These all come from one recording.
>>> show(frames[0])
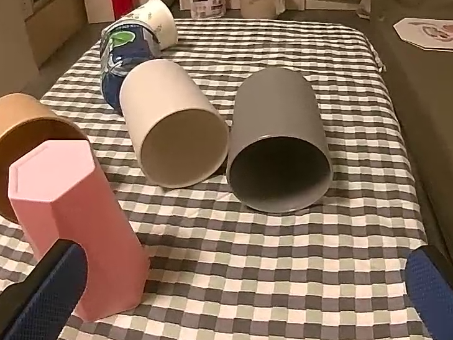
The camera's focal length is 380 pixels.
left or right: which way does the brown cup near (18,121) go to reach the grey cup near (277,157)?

Right

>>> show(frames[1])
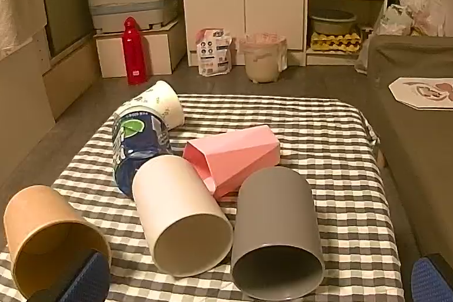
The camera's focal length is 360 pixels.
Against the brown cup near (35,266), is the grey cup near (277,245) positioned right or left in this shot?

Right

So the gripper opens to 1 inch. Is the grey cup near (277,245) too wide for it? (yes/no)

Yes

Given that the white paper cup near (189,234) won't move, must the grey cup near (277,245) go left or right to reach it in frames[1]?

Left

